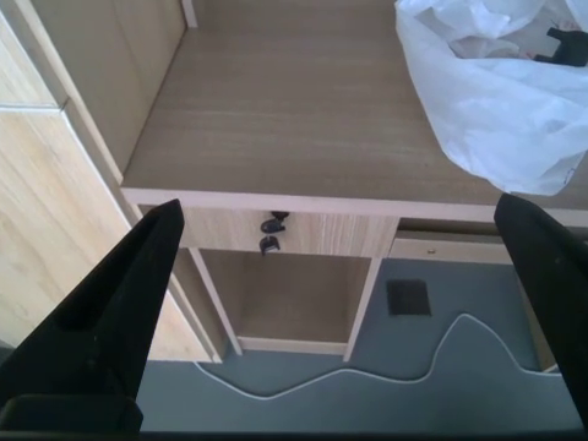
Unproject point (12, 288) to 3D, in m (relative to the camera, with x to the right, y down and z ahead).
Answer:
(-0.432, 0.105, 0.634)

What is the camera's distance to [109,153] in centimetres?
40.9

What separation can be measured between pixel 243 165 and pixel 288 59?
0.668ft

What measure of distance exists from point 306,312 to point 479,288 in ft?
1.63

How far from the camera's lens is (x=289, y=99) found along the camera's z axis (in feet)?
1.69

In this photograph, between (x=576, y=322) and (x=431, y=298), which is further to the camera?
(x=431, y=298)

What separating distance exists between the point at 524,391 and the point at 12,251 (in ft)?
3.44

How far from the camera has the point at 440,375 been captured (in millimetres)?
953

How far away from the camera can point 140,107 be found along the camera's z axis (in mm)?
473

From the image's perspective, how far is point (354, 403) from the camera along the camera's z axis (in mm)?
922

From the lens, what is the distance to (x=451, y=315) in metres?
1.04

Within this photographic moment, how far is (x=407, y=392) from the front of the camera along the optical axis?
3.062 ft

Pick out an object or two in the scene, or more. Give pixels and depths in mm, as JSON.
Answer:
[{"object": "bag", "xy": [521, 99], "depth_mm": 373}]

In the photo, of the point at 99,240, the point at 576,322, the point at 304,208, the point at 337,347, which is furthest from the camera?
the point at 337,347

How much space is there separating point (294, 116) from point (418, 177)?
16.4cm

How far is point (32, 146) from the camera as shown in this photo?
0.38m

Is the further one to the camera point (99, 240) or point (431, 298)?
point (431, 298)

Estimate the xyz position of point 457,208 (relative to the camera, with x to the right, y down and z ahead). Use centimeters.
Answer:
(17.3, -1.2, 42.3)
